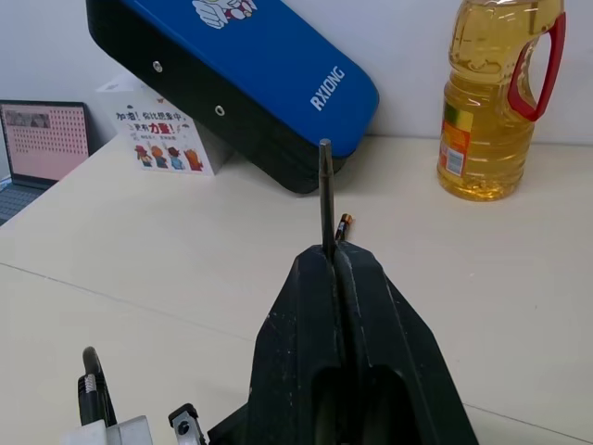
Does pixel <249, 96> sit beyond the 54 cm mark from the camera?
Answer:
Nope.
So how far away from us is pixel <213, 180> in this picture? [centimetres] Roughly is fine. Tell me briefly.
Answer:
Around 58 cm.
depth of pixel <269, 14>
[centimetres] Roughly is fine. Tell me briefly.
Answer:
47 cm or so.
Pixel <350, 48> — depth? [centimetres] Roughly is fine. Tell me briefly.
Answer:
Close to 50 cm.
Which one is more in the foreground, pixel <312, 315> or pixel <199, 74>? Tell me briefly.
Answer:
Pixel <312, 315> sits closer.
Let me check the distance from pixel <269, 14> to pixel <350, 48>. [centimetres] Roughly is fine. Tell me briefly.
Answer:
Around 12 cm, point to point.
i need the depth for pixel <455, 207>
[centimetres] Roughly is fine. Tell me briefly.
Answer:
Its depth is about 44 cm.
